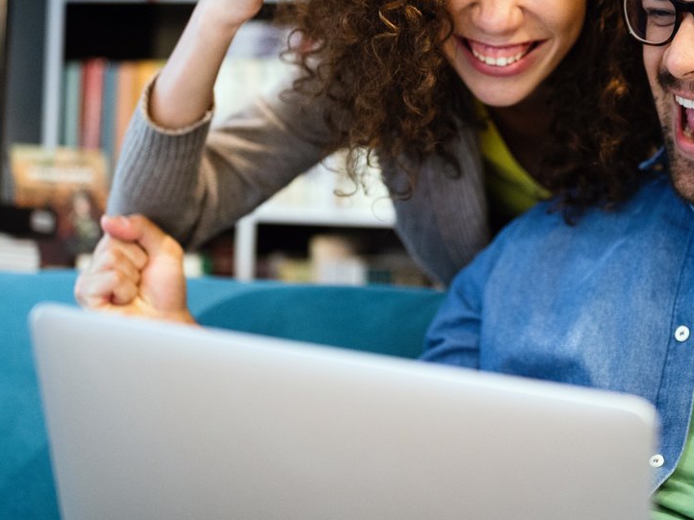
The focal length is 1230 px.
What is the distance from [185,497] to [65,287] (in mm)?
857

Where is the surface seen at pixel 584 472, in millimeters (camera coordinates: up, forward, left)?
(-112, 642, -125)

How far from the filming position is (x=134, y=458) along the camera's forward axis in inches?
31.3

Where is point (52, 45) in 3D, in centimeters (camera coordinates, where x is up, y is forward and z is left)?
(48, 286, 65)

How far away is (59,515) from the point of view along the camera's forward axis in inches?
61.1

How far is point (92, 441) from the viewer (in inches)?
32.4

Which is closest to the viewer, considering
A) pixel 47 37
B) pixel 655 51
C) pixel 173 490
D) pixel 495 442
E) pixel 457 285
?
pixel 495 442

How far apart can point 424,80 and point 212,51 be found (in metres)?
0.25

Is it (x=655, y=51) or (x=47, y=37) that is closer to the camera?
(x=655, y=51)

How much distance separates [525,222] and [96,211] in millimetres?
1302

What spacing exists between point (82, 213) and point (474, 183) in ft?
3.88

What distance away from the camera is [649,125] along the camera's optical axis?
1.39m

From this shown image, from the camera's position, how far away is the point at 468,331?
1.39 meters

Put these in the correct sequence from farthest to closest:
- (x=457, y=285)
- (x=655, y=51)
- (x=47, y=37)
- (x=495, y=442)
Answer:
1. (x=47, y=37)
2. (x=457, y=285)
3. (x=655, y=51)
4. (x=495, y=442)

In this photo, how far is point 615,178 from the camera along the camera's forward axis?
4.46 ft

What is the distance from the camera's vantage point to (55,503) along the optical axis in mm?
1510

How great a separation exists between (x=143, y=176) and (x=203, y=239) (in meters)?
0.14

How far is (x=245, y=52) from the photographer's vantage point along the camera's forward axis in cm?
271

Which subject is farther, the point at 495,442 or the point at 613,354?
the point at 613,354

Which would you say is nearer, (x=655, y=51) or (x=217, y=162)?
(x=655, y=51)

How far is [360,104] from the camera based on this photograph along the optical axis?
1.42 meters

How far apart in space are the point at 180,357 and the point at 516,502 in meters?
0.21

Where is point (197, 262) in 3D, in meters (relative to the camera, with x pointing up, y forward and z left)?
(0.00, 2.70, 0.31)
